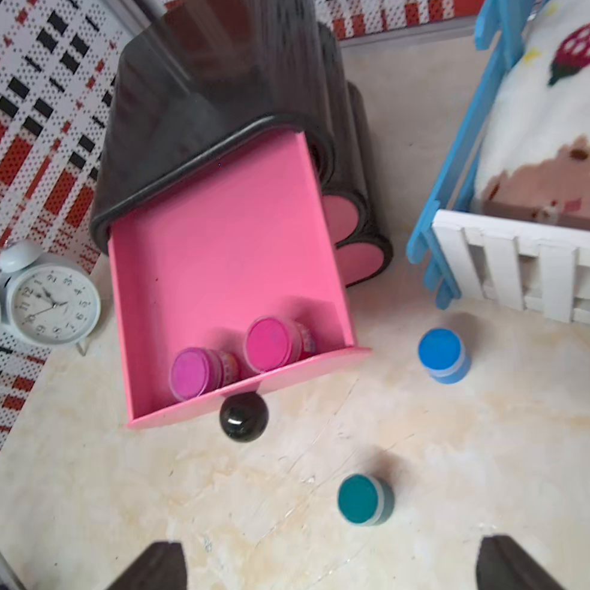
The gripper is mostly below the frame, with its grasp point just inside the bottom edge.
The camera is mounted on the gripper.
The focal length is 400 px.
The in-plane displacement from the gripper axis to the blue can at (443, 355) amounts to 8 centimetres right and 5 centimetres down.
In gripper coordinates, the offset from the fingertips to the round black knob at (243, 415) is 5 centimetres left, 6 centimetres down and 14 centimetres forward.
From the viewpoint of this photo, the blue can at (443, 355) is 30 centimetres away.
